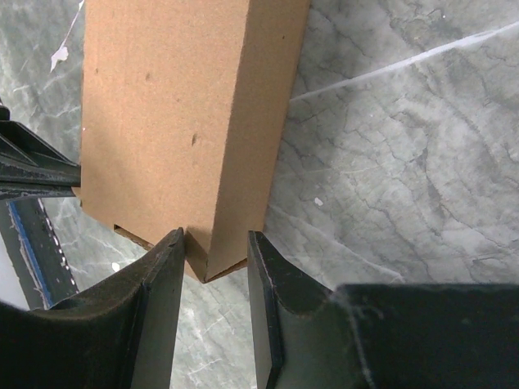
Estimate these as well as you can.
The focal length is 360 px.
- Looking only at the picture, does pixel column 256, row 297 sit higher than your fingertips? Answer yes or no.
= No
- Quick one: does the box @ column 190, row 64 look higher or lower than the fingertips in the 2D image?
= Higher
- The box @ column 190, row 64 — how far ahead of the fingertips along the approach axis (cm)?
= 4.0
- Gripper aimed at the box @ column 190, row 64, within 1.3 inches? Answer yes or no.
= No
